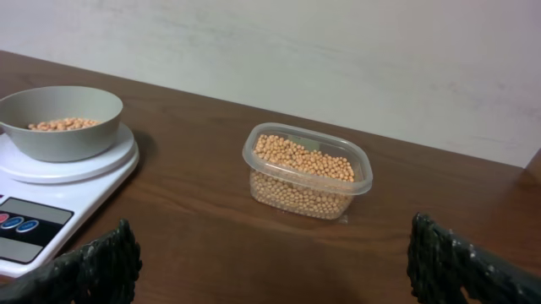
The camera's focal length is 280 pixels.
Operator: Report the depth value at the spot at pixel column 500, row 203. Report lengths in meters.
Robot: About 0.471 meters
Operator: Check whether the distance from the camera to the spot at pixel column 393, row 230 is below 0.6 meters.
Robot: Yes
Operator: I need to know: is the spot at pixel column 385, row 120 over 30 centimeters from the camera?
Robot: Yes
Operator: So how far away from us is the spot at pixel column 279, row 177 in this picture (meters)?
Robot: About 0.310 meters
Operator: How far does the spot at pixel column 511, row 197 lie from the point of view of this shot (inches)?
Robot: About 19.7 inches
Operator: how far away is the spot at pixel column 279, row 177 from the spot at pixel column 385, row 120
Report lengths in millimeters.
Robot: About 412 millimeters
